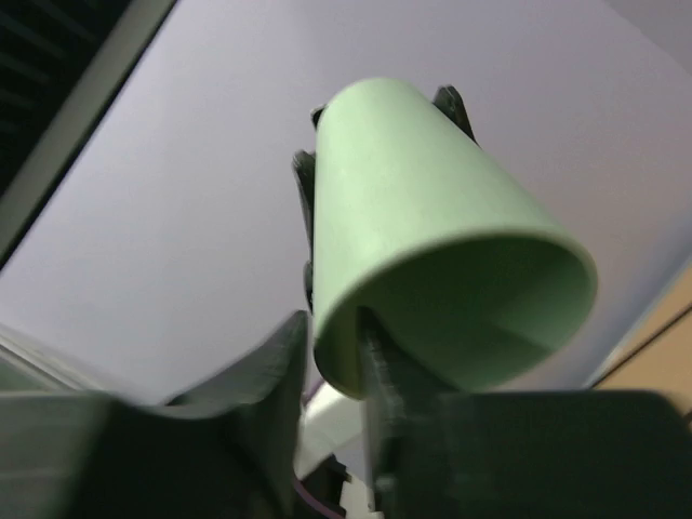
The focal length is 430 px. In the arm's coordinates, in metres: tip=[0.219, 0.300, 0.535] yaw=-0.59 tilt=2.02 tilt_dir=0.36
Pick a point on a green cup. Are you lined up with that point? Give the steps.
Green cup: at (433, 227)
Spot straight below the gripper: (344, 326)
Gap right in the picture ≈ 0.042 m
Gap up in the picture ≈ -0.043 m (measured parallel to the ground, though from here the point appears above the landing spot)
Picture right, in the arm's axes = (cos(yaw), sin(yaw)) = (cos(-0.59), sin(-0.59)) = (0.831, -0.556)
Picture up, in the arm's axes = (-sin(yaw), cos(yaw)) = (0.556, 0.831)
Move = gap right · picture right + gap up · picture up = 0.042 · (0.831, -0.556) + (-0.043) · (0.556, 0.831) = (0.011, -0.059) m
Goal = tip + move = (0.219, 0.300) + (0.011, -0.059) = (0.230, 0.241) m
Length of the move = √(0.011² + (-0.059)²) = 0.060 m
Lined up (within 0.02 m)? 0.060 ≥ 0.02, so no
